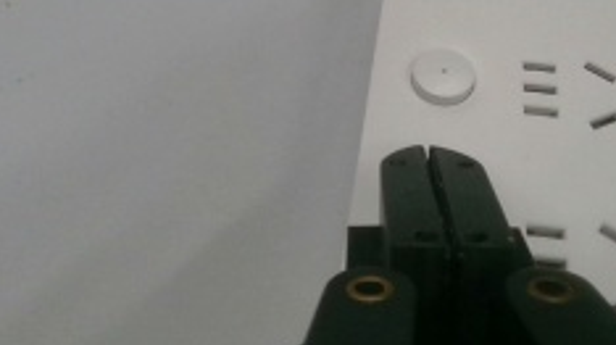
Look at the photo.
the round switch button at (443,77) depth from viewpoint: 12.7 cm
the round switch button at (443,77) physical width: 1.4 cm
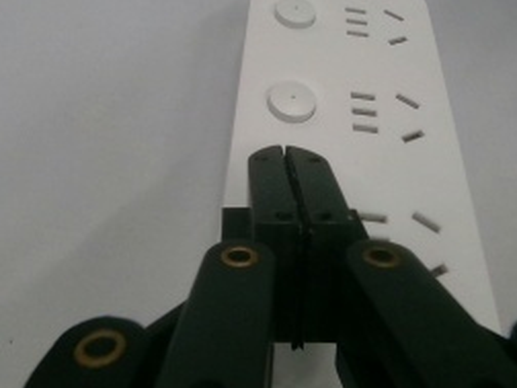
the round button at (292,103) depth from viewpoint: 13.0 cm
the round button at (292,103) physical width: 1.4 cm
